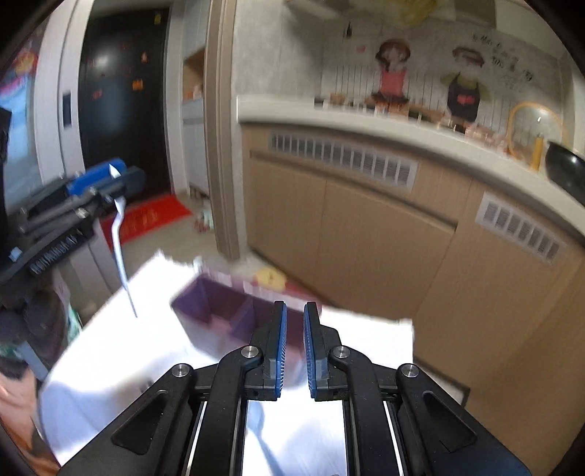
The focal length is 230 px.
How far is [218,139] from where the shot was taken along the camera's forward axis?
2.920 feet

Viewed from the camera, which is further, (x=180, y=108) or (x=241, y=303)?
(x=180, y=108)

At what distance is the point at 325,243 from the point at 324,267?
0.114m

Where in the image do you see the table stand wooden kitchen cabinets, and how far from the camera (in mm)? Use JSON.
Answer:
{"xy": [366, 227], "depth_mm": 699}

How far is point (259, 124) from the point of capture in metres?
0.846

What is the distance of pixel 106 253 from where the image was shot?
76.2 centimetres

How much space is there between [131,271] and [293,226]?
1090 mm

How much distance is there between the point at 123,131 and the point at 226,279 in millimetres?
2258

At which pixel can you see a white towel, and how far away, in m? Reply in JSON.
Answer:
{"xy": [128, 330], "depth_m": 0.322}

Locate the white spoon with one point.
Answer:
(116, 238)

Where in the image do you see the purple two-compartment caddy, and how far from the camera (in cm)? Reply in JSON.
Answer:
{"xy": [219, 311], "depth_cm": 34.3}

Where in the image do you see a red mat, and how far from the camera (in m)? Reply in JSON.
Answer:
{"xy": [154, 216], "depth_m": 1.761}

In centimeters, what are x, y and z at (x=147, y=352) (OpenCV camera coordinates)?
(-24.8, 17.7, 29.4)

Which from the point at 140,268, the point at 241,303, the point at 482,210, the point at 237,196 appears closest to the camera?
the point at 241,303

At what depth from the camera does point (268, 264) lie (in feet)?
4.274

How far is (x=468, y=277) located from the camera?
49.3cm

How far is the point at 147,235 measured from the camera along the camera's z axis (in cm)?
150.9

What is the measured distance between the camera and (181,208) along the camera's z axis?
6.232ft

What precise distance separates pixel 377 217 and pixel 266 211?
1.841ft

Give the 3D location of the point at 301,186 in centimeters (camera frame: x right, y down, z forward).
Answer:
(2.9, -23.4, 83.1)

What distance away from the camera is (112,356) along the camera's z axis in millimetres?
269

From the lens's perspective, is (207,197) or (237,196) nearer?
(237,196)
